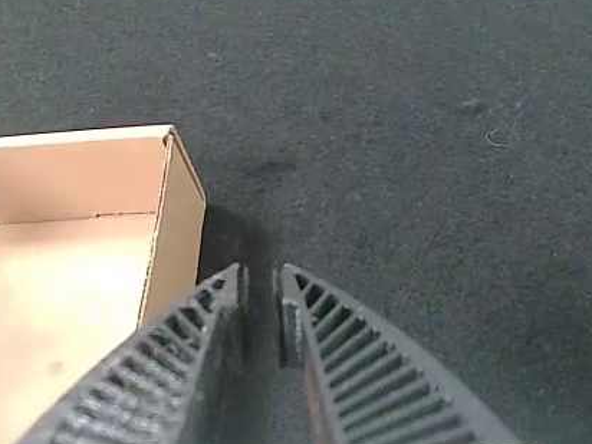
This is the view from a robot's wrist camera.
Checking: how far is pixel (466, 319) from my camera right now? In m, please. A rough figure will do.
0.24 m

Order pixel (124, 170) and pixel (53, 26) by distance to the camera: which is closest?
Pixel (124, 170)

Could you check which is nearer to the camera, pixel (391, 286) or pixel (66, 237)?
Pixel (391, 286)

